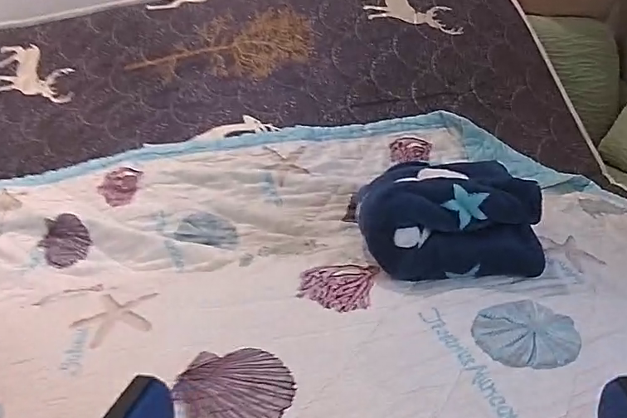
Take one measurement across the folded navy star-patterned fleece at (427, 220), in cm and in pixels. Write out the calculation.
Physical span ≈ 20.1 cm
Edge pixels: (356, 223), (540, 216)
Span in pixels = √((540 - 356)² + (223 - 216)²) = 184 px
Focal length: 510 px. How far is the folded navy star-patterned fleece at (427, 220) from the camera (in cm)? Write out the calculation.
Distance from the camera = focal length × physical span / span in pixels = 510 × 20.1 / 184 = 55.7 cm
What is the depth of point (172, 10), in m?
1.079
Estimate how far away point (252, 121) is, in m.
0.978
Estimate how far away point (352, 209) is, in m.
0.864
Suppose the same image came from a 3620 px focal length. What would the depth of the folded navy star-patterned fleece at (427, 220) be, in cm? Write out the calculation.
Distance from the camera = focal length × physical span / span in pixels = 3620 × 20.1 / 184 = 395.4 cm
